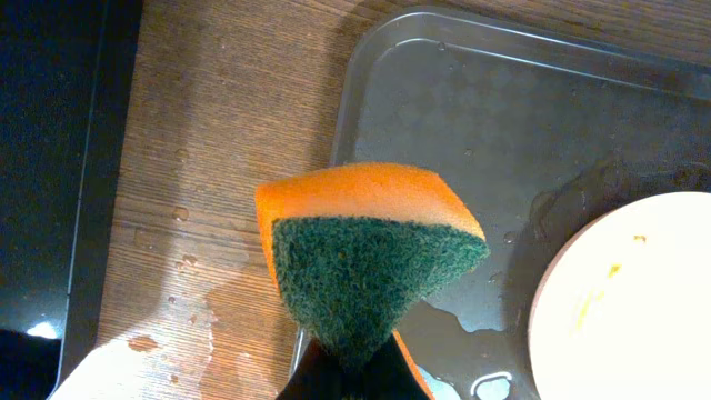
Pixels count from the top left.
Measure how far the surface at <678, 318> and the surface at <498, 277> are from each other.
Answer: 13.3 centimetres.
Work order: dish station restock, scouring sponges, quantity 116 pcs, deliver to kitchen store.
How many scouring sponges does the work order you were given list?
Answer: 116 pcs
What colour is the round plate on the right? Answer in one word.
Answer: White
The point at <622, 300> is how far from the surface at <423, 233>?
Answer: 26.3 centimetres.
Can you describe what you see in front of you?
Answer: I see a wet wooden surface with a grey tray on it, and a round plate with some yellow smears at the right. A two-layered orange and green sponge is in the middle of the view. A large black object runs along the left side.
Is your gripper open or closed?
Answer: It is closed, pinching the sponge.
